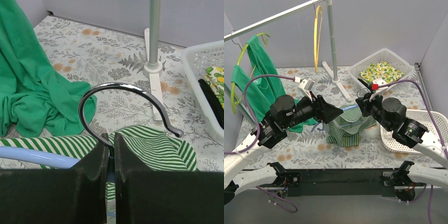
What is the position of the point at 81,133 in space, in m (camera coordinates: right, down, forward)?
(-0.083, 0.059, 0.495)

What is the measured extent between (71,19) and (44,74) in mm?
372

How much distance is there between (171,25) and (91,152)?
25.04 inches

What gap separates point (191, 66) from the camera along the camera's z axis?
1.593 ft

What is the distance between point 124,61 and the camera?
2.027ft

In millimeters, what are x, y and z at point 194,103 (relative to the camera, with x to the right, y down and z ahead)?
(229, -24, 505)

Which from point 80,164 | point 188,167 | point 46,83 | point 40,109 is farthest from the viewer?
point 46,83

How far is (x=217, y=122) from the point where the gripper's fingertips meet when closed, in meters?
0.294

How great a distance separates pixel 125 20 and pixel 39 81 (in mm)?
388

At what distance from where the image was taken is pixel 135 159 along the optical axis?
0.298 feet

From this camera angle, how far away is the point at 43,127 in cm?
51.8

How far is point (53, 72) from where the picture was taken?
0.580 metres

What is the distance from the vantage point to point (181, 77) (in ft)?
1.825

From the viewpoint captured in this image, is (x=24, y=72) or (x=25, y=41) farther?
(x=24, y=72)

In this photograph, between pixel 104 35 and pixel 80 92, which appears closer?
pixel 80 92

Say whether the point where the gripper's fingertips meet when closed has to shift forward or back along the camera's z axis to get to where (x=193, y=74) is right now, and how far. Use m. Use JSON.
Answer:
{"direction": "forward", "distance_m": 0.276}

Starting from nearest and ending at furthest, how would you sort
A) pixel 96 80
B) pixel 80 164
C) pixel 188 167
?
pixel 80 164 → pixel 188 167 → pixel 96 80

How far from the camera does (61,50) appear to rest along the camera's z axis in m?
0.687

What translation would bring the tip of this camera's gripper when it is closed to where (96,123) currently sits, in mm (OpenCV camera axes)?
(-43, 12, 358)

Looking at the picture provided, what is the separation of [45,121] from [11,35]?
24.3 centimetres

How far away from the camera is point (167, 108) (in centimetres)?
50.8

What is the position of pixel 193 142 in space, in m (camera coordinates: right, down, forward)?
(0.200, 0.076, 0.449)

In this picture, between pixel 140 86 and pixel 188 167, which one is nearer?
pixel 188 167

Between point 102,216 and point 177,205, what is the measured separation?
0.168 feet

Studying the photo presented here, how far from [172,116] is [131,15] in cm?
40.5

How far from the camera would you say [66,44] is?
70.3cm

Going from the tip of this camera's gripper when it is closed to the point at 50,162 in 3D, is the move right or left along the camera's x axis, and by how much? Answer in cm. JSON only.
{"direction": "left", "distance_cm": 5.0}
